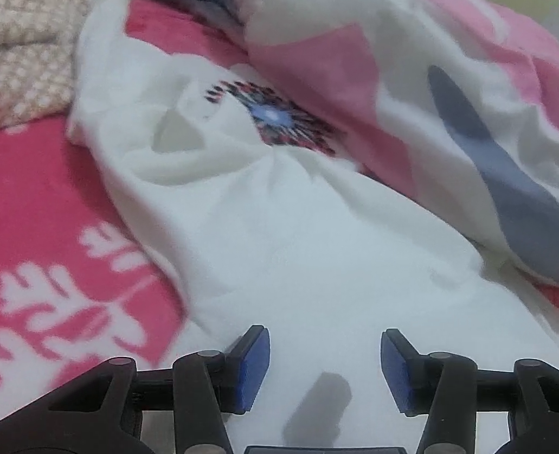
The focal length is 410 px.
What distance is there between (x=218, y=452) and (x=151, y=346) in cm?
9.0

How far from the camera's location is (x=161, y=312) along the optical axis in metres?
0.158

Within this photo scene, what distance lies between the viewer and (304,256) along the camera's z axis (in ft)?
0.724

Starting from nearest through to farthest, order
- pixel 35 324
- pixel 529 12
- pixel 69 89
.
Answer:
pixel 35 324
pixel 69 89
pixel 529 12

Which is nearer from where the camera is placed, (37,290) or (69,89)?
(37,290)

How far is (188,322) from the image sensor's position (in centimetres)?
15.8

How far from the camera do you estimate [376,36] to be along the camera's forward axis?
317 millimetres

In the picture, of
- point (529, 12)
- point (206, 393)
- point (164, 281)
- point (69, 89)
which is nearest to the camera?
point (206, 393)

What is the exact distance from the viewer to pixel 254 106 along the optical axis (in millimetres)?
363

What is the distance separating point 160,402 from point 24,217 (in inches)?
4.77

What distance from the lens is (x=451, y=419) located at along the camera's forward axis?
0.066 meters

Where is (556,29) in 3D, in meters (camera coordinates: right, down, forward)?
(1.418, -1.076, 1.582)

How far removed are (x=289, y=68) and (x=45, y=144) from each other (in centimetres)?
24.9

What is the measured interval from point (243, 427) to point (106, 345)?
5.7 cm

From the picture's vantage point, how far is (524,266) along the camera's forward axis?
0.989ft

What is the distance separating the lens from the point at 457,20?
29.6cm

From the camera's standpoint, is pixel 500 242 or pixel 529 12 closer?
pixel 500 242

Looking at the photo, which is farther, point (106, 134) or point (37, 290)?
point (106, 134)

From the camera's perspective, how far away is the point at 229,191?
0.770ft

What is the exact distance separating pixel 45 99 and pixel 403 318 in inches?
9.84

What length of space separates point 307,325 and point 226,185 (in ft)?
0.328

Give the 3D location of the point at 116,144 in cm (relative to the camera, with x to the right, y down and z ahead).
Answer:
(-8.7, -4.4, 20.1)

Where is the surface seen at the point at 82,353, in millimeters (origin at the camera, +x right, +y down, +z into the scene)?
(-71, 44, 127)
